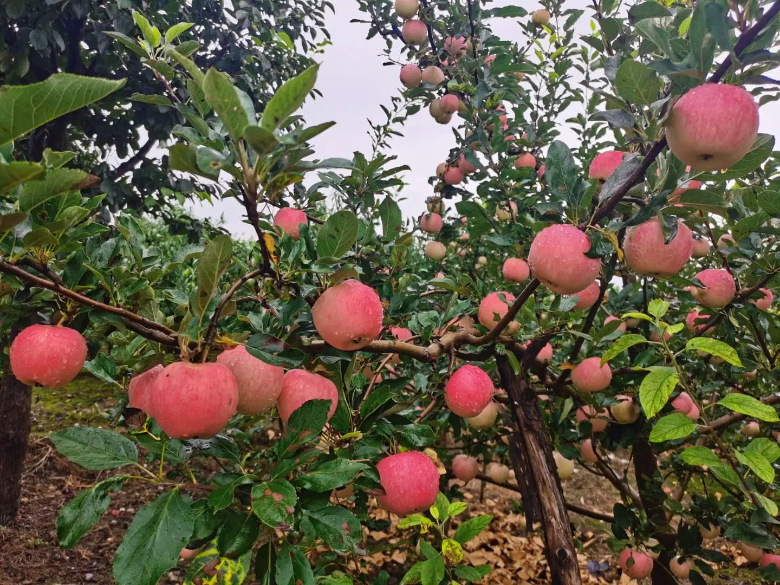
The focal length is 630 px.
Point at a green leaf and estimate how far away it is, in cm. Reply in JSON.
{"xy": [95, 448], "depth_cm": 58.2}
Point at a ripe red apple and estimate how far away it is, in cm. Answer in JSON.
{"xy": [712, 127], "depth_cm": 48.9}
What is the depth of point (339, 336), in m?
0.56
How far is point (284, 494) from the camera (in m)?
0.52
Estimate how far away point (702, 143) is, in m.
0.50
